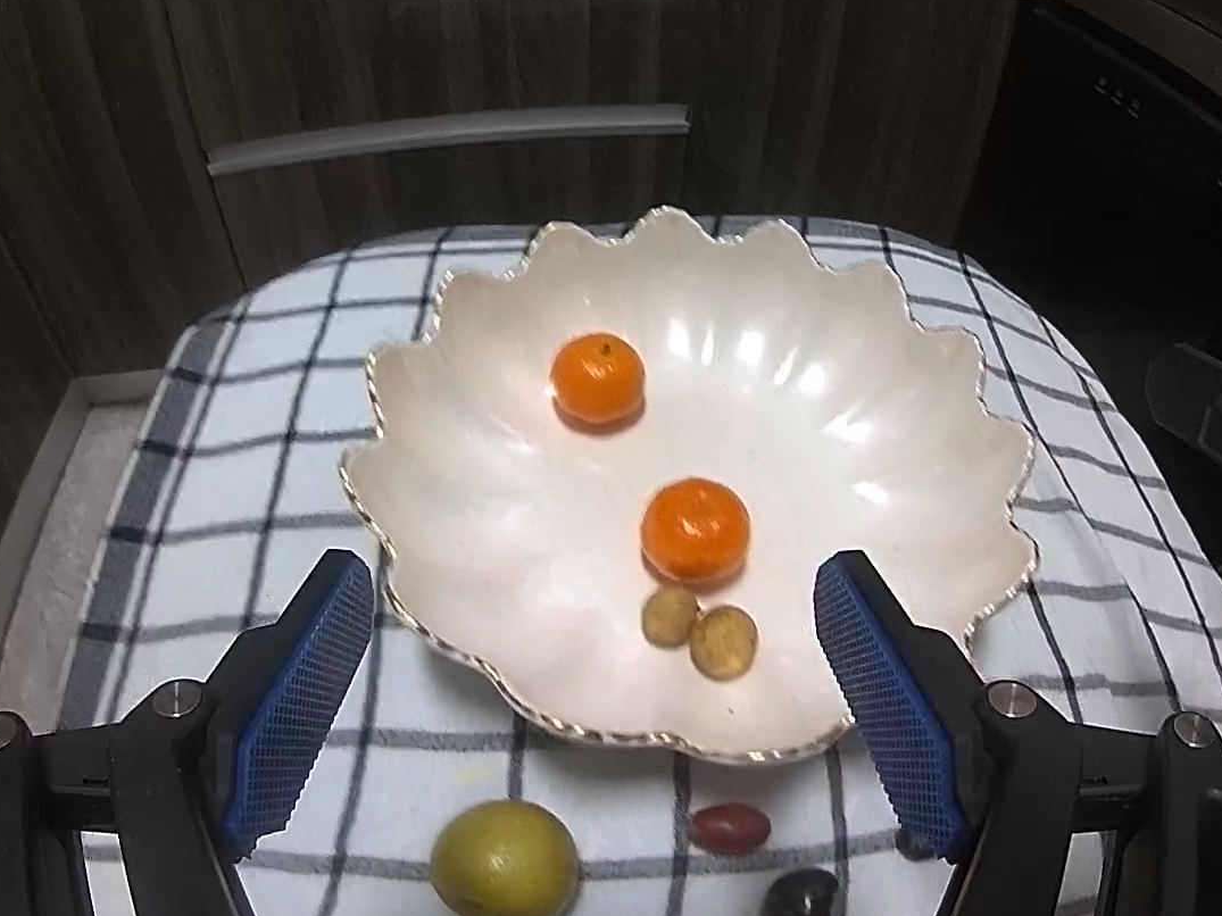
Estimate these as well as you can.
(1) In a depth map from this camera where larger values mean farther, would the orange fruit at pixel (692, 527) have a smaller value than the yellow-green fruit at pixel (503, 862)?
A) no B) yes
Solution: A) no
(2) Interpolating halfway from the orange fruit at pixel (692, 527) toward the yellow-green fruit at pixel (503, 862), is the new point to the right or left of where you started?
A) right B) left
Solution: B) left
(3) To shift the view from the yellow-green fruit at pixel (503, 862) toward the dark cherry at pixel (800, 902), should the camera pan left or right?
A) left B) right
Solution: B) right
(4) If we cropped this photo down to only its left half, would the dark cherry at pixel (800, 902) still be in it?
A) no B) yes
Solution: A) no
